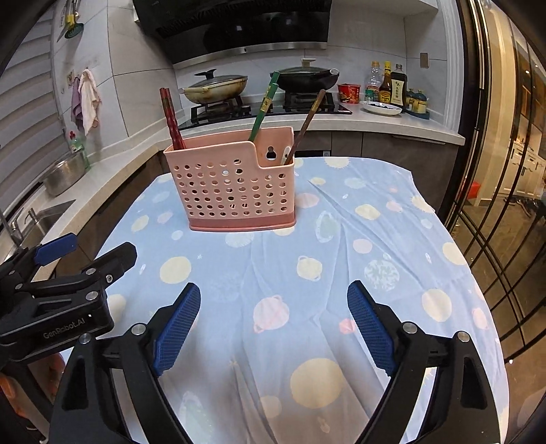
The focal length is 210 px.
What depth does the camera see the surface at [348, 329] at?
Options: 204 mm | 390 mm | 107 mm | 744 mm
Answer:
204 mm
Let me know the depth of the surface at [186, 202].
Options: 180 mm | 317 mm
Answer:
317 mm
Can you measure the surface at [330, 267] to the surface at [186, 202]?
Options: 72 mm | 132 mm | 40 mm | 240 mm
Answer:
240 mm
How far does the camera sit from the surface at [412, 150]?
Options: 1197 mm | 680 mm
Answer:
680 mm
